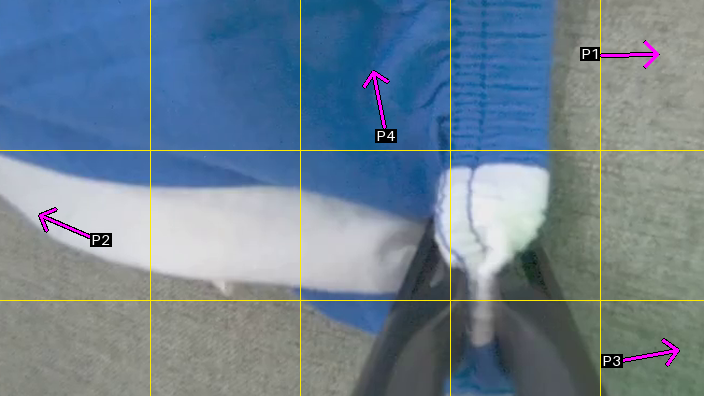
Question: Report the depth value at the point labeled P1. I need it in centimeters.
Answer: 7.5

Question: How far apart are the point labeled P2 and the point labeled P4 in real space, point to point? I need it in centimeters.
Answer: 7.5

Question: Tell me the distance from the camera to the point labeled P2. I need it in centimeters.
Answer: 12.1

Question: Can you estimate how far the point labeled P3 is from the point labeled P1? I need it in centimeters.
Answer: 4.8

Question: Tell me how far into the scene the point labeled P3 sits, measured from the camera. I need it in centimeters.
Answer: 7.9

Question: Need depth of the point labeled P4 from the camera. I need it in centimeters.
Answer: 8.9

